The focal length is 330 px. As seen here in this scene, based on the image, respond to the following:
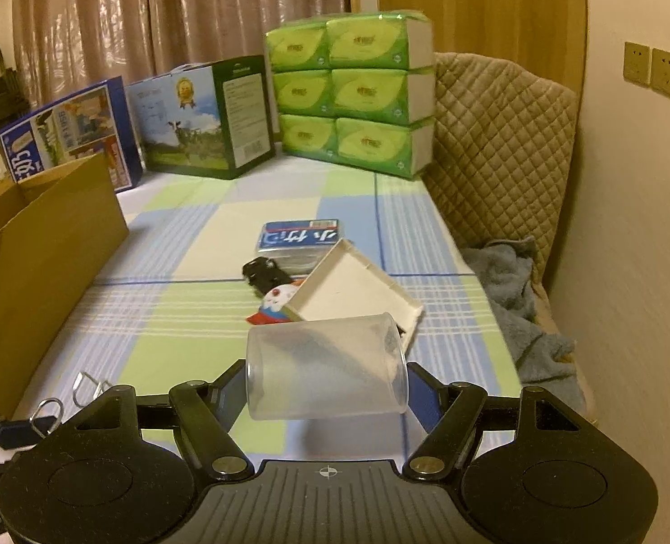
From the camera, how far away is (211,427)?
0.068 metres

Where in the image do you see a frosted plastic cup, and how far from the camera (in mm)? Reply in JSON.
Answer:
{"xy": [326, 365], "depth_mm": 131}

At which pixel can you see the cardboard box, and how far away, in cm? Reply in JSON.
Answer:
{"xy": [45, 255], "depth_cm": 25.2}

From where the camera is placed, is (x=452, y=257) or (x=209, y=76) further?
(x=209, y=76)

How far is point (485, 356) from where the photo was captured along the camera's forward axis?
235mm

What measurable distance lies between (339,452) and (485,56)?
0.710 metres

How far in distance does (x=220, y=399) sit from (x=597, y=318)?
2.751ft

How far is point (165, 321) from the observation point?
282mm

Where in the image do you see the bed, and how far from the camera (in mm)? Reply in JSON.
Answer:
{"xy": [184, 323], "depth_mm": 280}

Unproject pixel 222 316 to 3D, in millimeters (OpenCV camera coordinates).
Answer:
(-99, 39, 284)

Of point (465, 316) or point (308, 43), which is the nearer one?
point (465, 316)

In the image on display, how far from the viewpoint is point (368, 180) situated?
496mm

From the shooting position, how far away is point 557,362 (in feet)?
1.759

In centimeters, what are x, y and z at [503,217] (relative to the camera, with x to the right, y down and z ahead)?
(37.9, -12.6, 68.6)

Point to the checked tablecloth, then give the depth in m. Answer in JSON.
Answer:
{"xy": [184, 300], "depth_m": 0.304}

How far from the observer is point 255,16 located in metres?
1.106

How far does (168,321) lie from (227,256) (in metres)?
0.105

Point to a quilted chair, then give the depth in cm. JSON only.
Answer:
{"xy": [500, 156], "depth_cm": 62.0}

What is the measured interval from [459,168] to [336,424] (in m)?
0.593

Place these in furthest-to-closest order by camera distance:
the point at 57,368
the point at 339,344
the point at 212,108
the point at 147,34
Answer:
1. the point at 147,34
2. the point at 212,108
3. the point at 57,368
4. the point at 339,344

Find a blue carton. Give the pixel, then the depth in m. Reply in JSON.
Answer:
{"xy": [67, 129], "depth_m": 0.436}

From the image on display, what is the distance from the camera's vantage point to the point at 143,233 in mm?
414

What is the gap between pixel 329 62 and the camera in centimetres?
44.4
